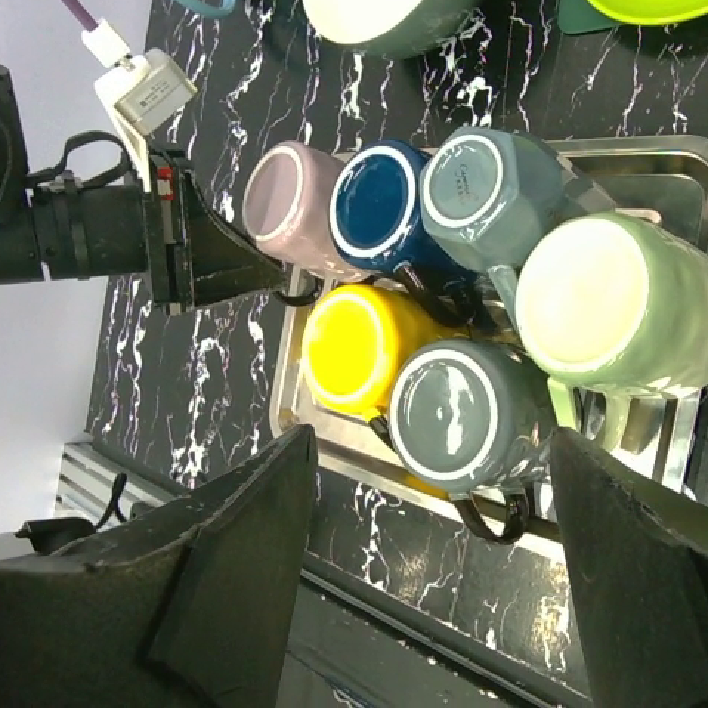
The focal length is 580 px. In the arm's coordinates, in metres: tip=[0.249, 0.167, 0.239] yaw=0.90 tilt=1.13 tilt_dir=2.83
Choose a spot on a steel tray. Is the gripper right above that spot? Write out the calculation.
Steel tray: pixel (677, 176)
Where the gripper would land: (667, 436)
Gap right in the picture ~ 0.014 m
Gap up in the picture ~ 0.150 m
Picture right, in the arm's axes = (cos(yaw), sin(yaw)) = (cos(0.90), sin(0.90)) = (0.622, 0.783)
Picture up, in the arm's axes = (-sin(yaw), cos(yaw)) = (-0.783, 0.622)
Move = gap right * picture right + gap up * picture up = 0.014 * (0.622, 0.783) + 0.150 * (-0.783, 0.622) = (-0.109, 0.104) m
New position = tip + move = (0.249, 0.167) + (-0.109, 0.104) = (0.140, 0.271) m
Length of the move = sqrt((-0.109)**2 + 0.104**2) = 0.151 m
Lined up (within 0.02 m)? 0.151 >= 0.02, so no
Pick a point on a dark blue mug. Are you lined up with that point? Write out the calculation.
Dark blue mug: pixel (379, 235)
Where the gripper would land: (667, 436)
Gap right in the picture ~ -0.140 m
Gap up in the picture ~ 0.121 m
Picture right, in the arm's axes = (cos(yaw), sin(yaw)) = (cos(0.90), sin(0.90)) = (0.622, 0.783)
Picture up, in the arm's axes = (-sin(yaw), cos(yaw)) = (-0.783, 0.622)
Move = gap right * picture right + gap up * picture up = -0.140 * (0.622, 0.783) + 0.121 * (-0.783, 0.622) = (-0.182, -0.034) m
New position = tip + move = (0.249, 0.167) + (-0.182, -0.034) = (0.067, 0.133) m
Length of the move = sqrt((-0.182)**2 + (-0.034)**2) = 0.185 m
Lined up (within 0.02 m)? 0.185 >= 0.02, so no
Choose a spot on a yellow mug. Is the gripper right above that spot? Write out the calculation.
Yellow mug: pixel (365, 330)
Where the gripper would land: (667, 436)
Gap right in the picture ~ -0.152 m
Gap up in the picture ~ 0.064 m
Picture right, in the arm's axes = (cos(yaw), sin(yaw)) = (cos(0.90), sin(0.90)) = (0.622, 0.783)
Picture up, in the arm's axes = (-sin(yaw), cos(yaw)) = (-0.783, 0.622)
Move = gap right * picture right + gap up * picture up = -0.152 * (0.622, 0.783) + 0.064 * (-0.783, 0.622) = (-0.145, -0.079) m
New position = tip + move = (0.249, 0.167) + (-0.145, -0.079) = (0.104, 0.088) m
Length of the move = sqrt((-0.145)**2 + (-0.079)**2) = 0.165 m
Lined up (within 0.02 m)? 0.165 >= 0.02, so no
